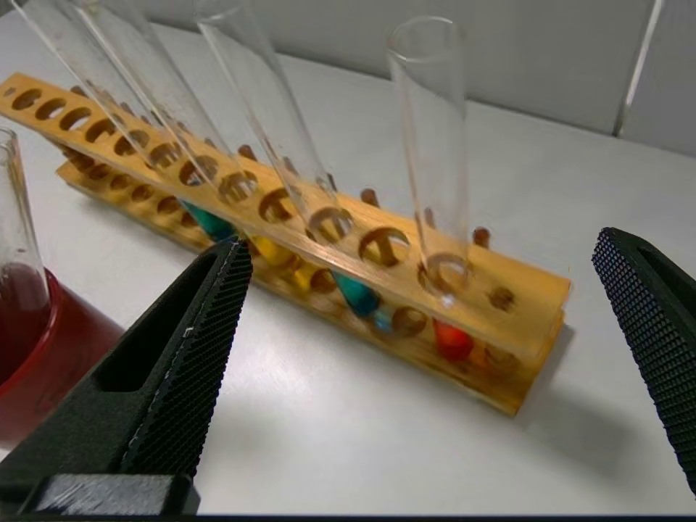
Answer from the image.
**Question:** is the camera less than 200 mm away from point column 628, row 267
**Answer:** yes

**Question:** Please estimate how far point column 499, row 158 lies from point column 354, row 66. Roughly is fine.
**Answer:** 180 mm

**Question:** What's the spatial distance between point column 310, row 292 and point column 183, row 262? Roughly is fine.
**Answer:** 110 mm

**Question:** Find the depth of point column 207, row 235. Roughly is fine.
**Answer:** 332 mm

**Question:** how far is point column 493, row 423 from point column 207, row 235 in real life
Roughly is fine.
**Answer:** 220 mm

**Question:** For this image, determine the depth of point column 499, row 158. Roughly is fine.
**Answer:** 335 mm

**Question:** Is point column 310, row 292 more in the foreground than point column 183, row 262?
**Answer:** yes

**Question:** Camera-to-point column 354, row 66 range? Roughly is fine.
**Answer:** 438 mm

